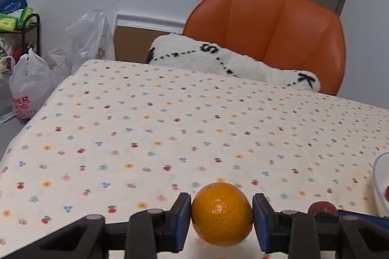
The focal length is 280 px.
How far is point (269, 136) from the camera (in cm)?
36.2
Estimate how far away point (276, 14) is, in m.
0.79
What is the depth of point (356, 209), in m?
0.28
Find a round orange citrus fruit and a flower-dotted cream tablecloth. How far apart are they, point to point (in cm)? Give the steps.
Round orange citrus fruit: at (222, 215), depth: about 13.8 cm
Flower-dotted cream tablecloth: at (151, 127), depth: about 31.7 cm
Gap across the image: about 9.6 cm
Depth gap = 31.7 - 13.8 = 17.9 cm
Distance = sqrt(gap across the image^2 + depth gap^2) = sqrt(9.6^2 + 17.9^2) = 20.3 cm
